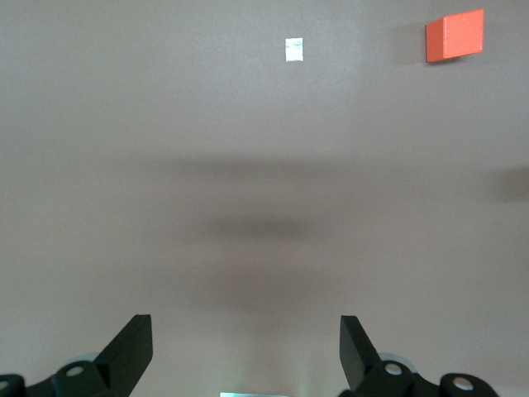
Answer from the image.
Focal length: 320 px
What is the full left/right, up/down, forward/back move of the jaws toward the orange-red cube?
To get to the orange-red cube: 24.8 centimetres to the right, 25.0 centimetres up and 26.1 centimetres forward.

